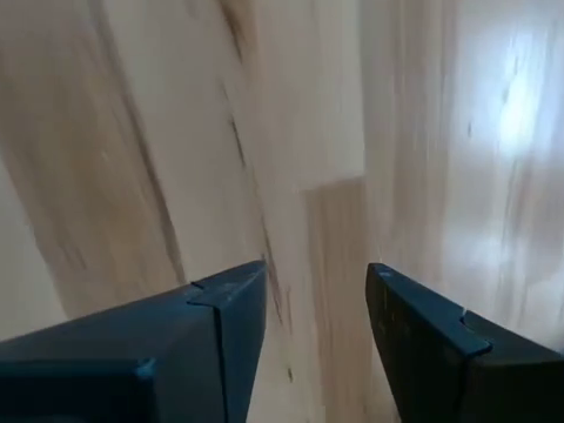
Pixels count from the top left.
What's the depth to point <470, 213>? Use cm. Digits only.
22.0

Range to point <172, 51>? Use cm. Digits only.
13.0

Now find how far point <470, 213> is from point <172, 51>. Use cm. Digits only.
18.2

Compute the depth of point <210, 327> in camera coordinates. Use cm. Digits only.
6.5

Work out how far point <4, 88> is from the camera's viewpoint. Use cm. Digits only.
11.5

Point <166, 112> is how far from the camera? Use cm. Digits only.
13.6

